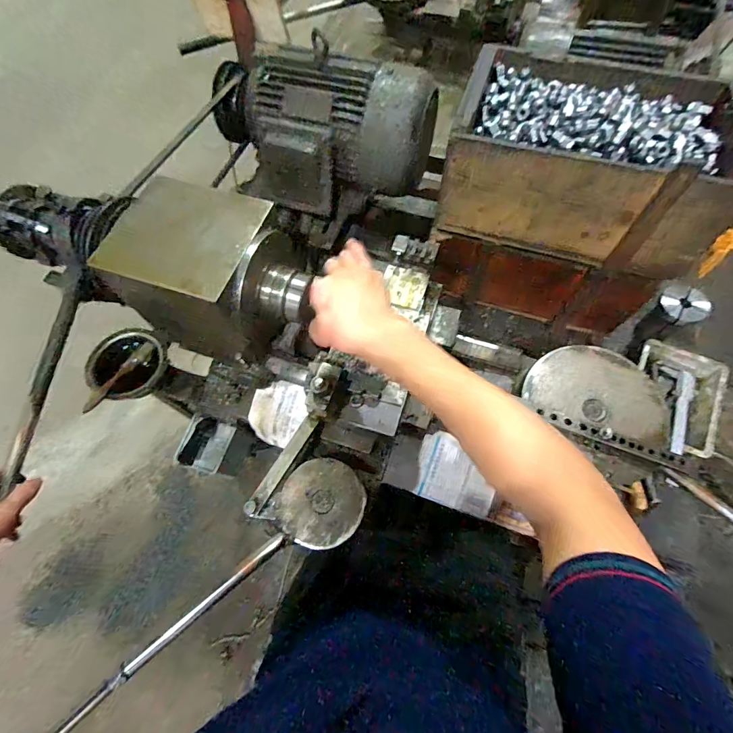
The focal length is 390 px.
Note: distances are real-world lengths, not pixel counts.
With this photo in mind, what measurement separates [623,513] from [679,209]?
40.1cm

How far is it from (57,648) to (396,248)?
1527 mm

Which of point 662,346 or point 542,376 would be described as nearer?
point 542,376

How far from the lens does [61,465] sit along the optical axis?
4.541 ft

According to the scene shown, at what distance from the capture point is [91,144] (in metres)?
0.80

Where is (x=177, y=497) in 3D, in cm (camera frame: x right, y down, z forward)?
(-63.9, 44.2, 130.8)

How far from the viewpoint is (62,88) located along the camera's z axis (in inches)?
26.78

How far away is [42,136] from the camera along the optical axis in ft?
2.21

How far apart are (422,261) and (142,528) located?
1.30 m

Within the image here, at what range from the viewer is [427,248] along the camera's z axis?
0.59 meters

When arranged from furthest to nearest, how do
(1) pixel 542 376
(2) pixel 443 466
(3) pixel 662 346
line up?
(3) pixel 662 346
(2) pixel 443 466
(1) pixel 542 376

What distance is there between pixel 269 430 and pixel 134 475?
97.7 centimetres

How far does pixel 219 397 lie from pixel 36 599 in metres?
1.16

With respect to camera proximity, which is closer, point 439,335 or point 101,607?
point 439,335

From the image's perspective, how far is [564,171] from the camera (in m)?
0.48

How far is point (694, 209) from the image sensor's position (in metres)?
0.46

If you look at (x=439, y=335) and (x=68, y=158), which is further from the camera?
(x=68, y=158)

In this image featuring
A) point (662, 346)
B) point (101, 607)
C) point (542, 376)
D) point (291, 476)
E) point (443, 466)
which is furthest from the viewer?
point (101, 607)

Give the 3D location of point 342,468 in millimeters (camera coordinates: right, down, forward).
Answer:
(-29, 123, 467)

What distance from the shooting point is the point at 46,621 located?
119.2cm

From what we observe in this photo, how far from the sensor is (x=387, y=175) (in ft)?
2.29

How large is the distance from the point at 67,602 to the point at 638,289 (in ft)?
5.72

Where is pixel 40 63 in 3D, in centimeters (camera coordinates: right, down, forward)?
(-53.3, -49.5, 63.1)
